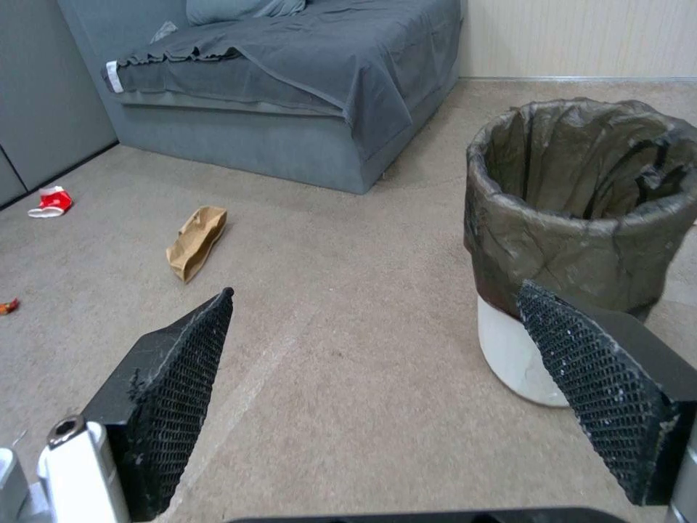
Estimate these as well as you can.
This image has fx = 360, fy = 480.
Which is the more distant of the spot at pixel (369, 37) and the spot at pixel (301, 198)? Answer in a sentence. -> Of the two, the spot at pixel (369, 37) and the spot at pixel (301, 198), the farther is the spot at pixel (301, 198).
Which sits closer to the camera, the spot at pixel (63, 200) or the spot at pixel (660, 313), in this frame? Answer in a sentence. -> Of the spot at pixel (63, 200) and the spot at pixel (660, 313), the one in front from the camera's view is the spot at pixel (660, 313).
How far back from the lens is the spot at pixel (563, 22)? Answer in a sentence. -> In this image, the depth of the spot at pixel (563, 22) is roughly 124.1 cm.
